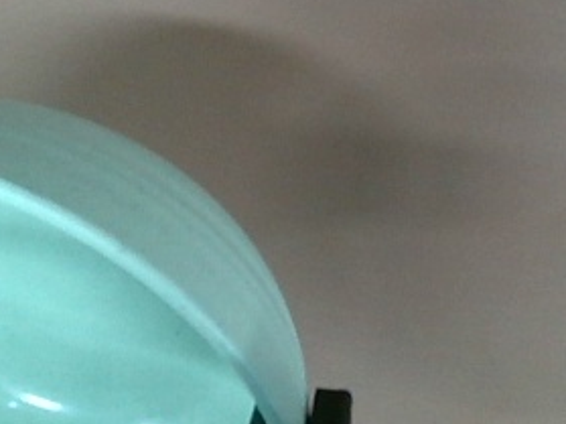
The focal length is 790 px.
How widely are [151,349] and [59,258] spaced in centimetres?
3.1

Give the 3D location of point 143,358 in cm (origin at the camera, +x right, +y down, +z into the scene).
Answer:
(-3.3, 3.5, 19.5)

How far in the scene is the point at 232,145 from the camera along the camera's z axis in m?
0.258

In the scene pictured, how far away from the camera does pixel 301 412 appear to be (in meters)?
0.141

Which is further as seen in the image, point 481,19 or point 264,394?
point 481,19

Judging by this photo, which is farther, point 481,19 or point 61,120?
point 481,19

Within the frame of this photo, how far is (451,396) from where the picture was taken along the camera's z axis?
0.297m

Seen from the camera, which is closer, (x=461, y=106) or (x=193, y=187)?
(x=193, y=187)

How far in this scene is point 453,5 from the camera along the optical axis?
224 millimetres

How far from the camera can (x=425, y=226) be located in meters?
0.262

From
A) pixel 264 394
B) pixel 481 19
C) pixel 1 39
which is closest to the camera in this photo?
pixel 264 394

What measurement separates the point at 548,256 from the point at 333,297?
7.6cm

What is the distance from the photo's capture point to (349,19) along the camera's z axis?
0.231m

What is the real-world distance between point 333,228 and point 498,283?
0.197 feet

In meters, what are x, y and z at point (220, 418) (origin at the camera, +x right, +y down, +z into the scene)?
(-0.014, 0.049, 0.194)

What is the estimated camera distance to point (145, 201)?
127 mm

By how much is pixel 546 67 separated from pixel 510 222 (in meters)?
0.055

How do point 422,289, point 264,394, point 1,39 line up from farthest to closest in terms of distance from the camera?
point 422,289, point 1,39, point 264,394

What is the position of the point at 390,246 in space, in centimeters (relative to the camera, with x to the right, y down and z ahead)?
(3.7, 1.2, 26.8)

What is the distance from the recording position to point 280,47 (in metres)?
0.239

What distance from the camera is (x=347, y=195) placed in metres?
0.261

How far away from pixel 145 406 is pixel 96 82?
0.108m

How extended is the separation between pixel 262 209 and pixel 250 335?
142 mm
